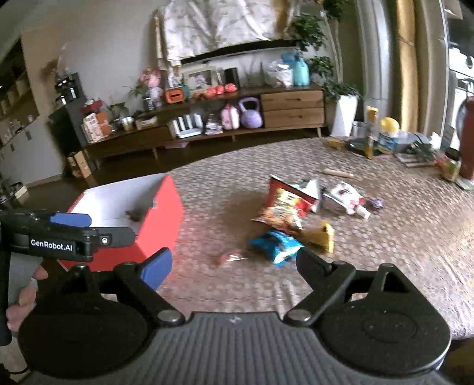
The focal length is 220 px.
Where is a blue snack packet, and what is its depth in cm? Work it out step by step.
Pixel: (278, 246)
Endpoints: (267, 256), (285, 233)
Apparent span = √((285 − 267)² + (256 − 233)²) = 29 px
Actual span ≈ 5.1 cm
Distance from the camera = focal length × actual span ÷ apparent span = 220 × 5.1 ÷ 29 = 38.7 cm
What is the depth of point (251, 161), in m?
0.669
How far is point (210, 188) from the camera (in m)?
0.592
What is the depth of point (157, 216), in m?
0.392
